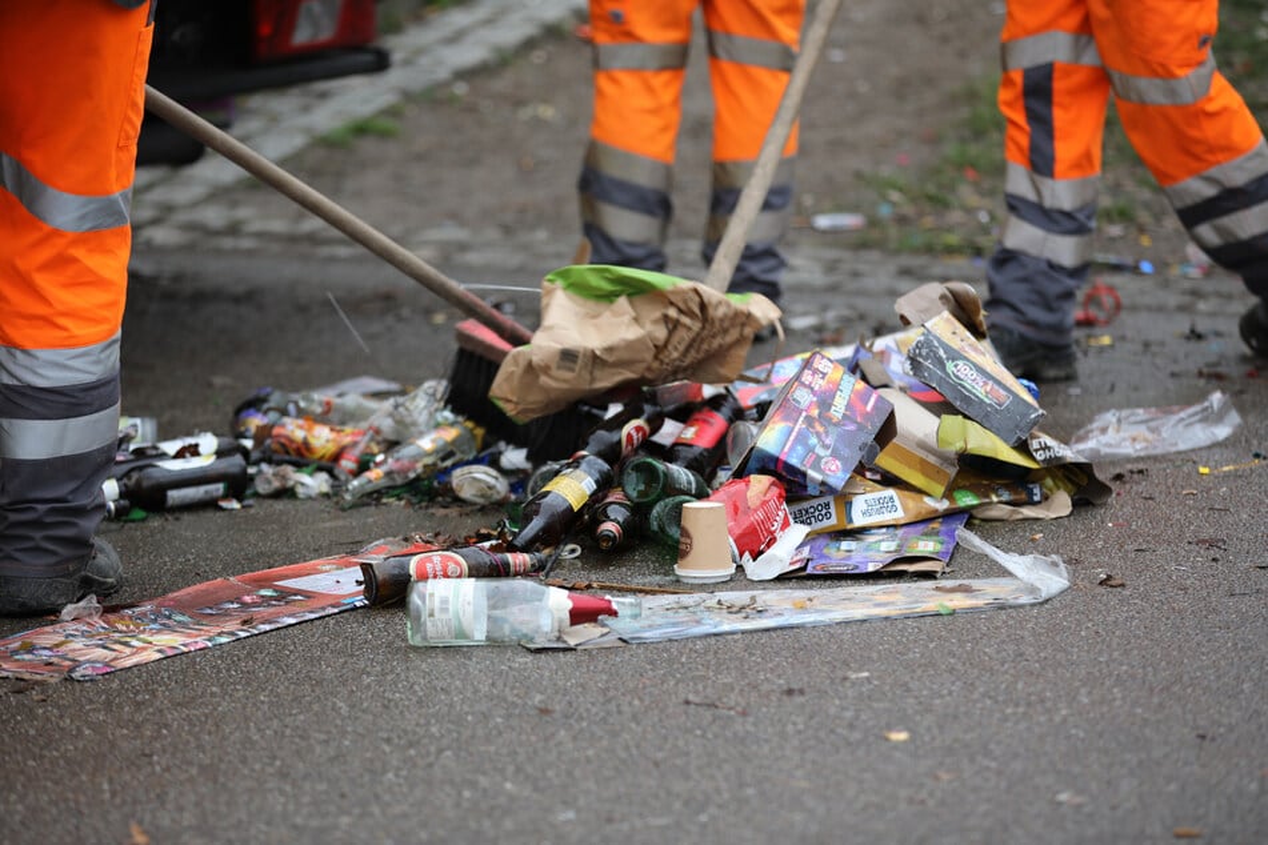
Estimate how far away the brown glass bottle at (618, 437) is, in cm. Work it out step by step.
Endpoints: (572, 459), (664, 414)
Real size ≈ 23.2 cm
Size in the image = √((664 − 572)² + (459 − 414)²) = 102 px
Focal length ≈ 2770 px
Distance = focal length × real size / size in the image = 2770 × 23.2 / 102 = 630.0 cm
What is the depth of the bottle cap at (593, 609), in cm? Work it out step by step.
Endpoints: (569, 616), (617, 609)
Real size ≈ 8.7 cm
Size in the image = √((617 − 569)² + (616 − 609)²) = 49 px
Distance = focal length × real size / size in the image = 2770 × 8.7 / 49 = 491.8 cm
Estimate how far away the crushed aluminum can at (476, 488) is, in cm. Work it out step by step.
Endpoints: (450, 485), (509, 485)
Real size ≈ 14.4 cm
Size in the image = 509 − 450 = 59 px
Distance = focal length × real size / size in the image = 2770 × 14.4 / 59 = 676.1 cm
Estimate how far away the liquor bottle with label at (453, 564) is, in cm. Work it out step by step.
Endpoints: (363, 594), (545, 555)
Real size ≈ 35.5 cm
Size in the image = √((545 − 363)² + (594 − 555)²) = 186 px
Distance = focal length × real size / size in the image = 2770 × 35.5 / 186 = 528.7 cm
